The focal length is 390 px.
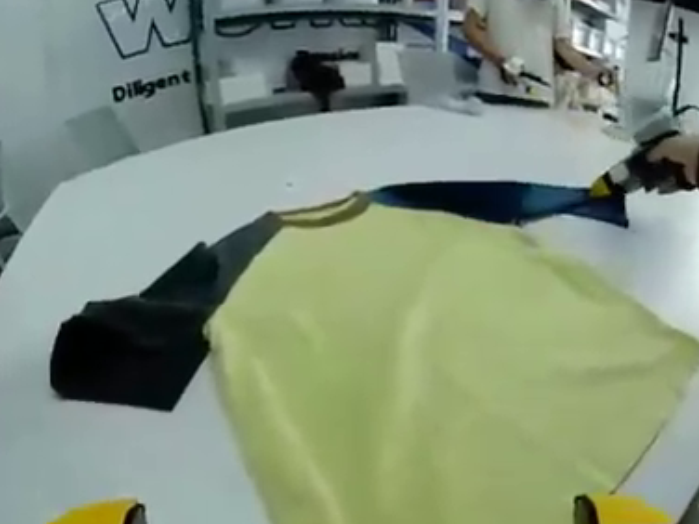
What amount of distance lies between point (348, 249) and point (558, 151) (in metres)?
0.706

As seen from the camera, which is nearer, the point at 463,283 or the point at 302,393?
the point at 302,393

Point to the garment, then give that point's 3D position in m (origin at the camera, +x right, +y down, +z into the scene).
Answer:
(441, 385), at (0.061, 0.080, 0.245)

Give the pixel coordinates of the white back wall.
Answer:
[51, 13]

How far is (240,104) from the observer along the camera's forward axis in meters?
1.999

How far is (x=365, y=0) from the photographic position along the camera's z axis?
6.706 feet

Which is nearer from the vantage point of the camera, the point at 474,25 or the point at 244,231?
the point at 244,231

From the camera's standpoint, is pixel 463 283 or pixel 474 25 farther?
pixel 474 25

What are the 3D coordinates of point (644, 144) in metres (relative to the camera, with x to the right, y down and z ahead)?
(0.377, -0.174, 0.393)

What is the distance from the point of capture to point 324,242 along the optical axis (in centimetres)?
42.1

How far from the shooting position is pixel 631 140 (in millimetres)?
1120

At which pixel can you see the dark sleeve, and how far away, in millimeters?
[134, 348], 273 millimeters

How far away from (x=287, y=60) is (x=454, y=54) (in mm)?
1533

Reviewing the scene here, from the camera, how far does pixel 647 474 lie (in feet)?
0.550

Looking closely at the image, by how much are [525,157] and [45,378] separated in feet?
2.827

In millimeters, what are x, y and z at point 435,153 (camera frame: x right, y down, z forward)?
(165, -216, 739)

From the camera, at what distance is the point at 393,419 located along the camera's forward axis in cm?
22.3

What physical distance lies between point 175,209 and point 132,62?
7.355ft

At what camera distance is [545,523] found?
154 millimetres

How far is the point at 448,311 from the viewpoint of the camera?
31.2 cm
